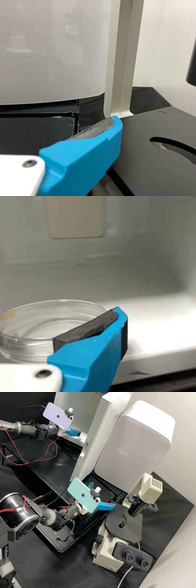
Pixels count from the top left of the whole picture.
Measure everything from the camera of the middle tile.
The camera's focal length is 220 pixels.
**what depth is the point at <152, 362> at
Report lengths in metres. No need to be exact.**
0.25 m

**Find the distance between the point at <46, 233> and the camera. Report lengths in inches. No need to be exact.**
17 in

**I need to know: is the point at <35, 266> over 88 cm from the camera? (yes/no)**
no

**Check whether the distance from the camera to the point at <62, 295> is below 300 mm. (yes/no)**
no

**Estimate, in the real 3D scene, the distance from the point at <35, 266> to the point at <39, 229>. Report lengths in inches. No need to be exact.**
3 in

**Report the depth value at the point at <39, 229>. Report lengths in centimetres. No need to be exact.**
43 cm

